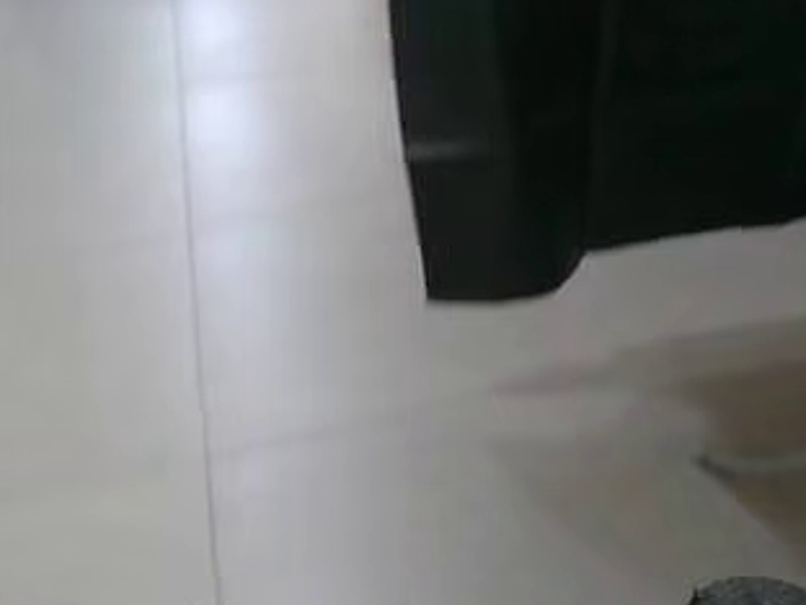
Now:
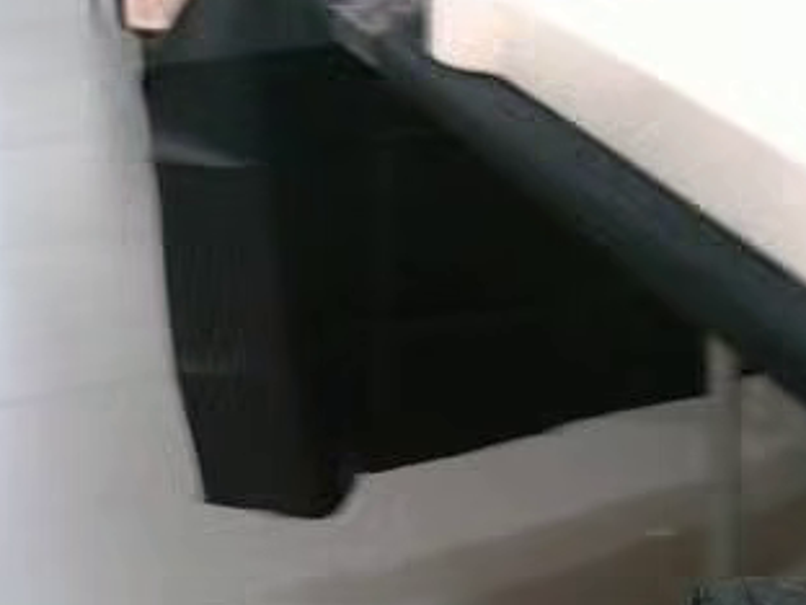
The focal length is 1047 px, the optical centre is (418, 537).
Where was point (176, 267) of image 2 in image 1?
[403, 52]
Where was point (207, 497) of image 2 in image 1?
[430, 293]
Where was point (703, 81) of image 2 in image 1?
out of view
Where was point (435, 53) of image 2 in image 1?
out of view
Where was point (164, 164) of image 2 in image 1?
out of view
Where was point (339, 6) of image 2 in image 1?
out of view
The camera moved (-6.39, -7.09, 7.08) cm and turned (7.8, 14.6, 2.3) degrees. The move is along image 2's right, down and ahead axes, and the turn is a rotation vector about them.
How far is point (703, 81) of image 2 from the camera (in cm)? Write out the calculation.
In image 1: out of view, so can't triangulate
Estimated depth ≈ 38.5 cm
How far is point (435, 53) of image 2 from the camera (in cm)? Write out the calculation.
In image 1: out of view, so can't triangulate
Estimated depth ≈ 51.1 cm
